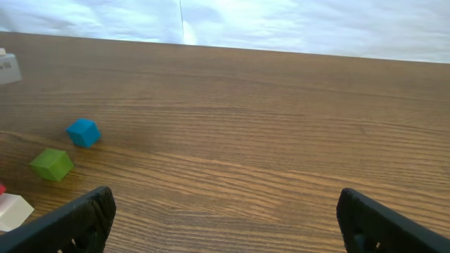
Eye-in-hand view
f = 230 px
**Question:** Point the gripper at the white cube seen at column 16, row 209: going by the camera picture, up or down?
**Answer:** Down.

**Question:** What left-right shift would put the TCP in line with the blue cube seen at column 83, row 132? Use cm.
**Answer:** Left: 19.0 centimetres.

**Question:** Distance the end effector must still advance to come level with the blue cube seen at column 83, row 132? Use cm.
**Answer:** 18.8 centimetres.

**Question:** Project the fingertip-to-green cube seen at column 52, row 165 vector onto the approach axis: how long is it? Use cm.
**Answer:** 13.2 centimetres.

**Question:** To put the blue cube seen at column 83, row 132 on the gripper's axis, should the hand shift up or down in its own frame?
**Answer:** Down.

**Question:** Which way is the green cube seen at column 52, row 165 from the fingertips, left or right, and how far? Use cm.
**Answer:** Left: 19.8 centimetres.

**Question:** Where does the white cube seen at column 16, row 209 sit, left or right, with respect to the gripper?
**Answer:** Left.

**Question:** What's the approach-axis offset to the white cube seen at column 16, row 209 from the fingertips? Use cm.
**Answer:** 8.3 centimetres.

